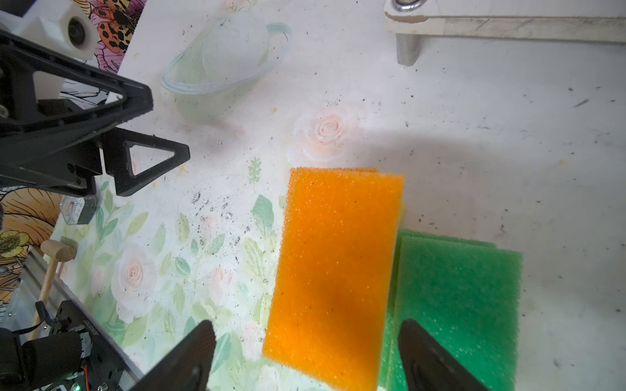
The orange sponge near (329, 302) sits 33 millimeters from the gripper's fingertips.
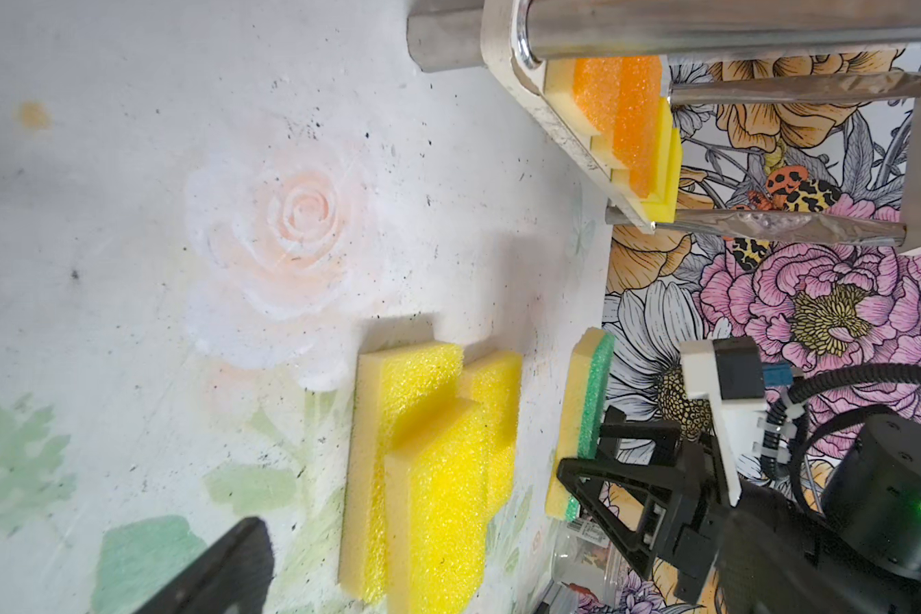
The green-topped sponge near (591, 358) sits 248 millimeters from the gripper's fingertips.
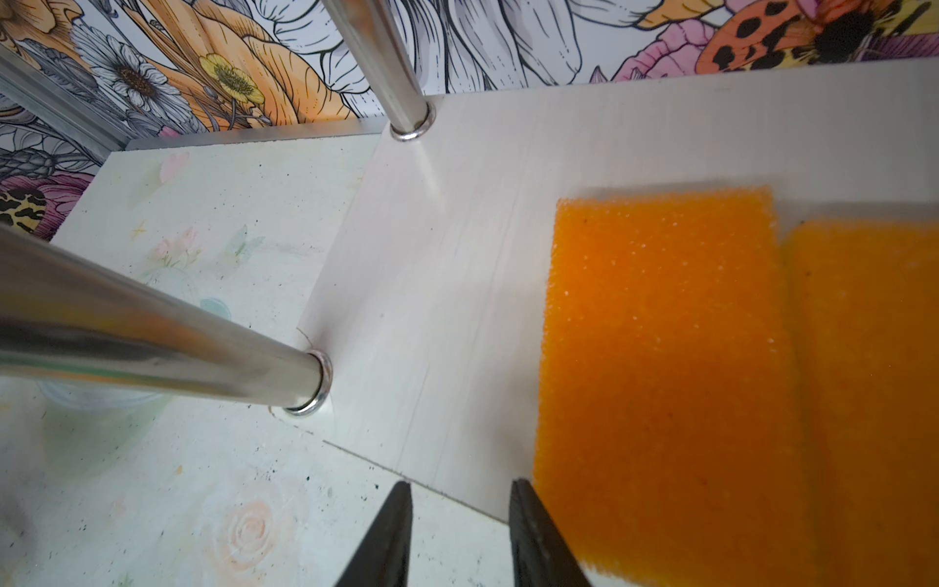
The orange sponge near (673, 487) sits 61 millimeters from the gripper's fingertips.
